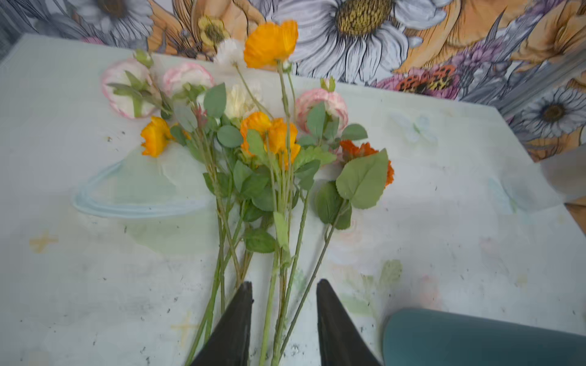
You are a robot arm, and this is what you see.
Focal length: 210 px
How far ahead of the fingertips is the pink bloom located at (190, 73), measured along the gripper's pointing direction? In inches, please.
10.6
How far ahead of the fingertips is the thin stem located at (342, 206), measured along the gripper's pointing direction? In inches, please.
7.9
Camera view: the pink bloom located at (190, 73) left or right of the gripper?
left
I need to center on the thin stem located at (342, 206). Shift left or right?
right
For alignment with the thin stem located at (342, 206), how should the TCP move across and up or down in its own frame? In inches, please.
right 3.6, then down 3.6
